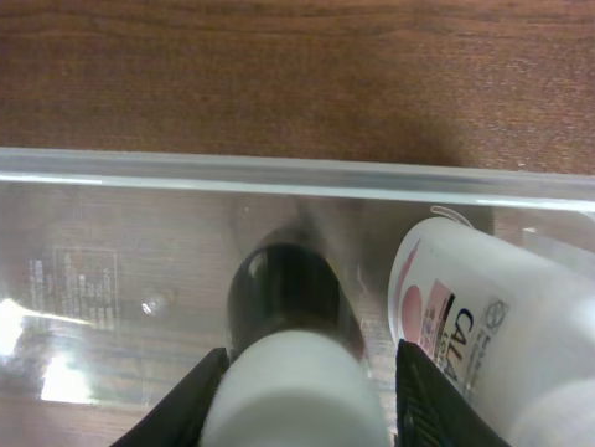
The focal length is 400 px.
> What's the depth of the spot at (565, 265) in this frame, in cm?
Roughly 17 centimetres.
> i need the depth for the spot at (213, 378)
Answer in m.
Roughly 0.08 metres.
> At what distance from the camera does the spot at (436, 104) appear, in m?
Roughly 0.16 metres.
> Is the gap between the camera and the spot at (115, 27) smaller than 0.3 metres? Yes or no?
Yes.
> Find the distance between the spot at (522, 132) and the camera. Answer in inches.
Roughly 6 inches.
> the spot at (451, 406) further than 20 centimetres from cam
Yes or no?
No.
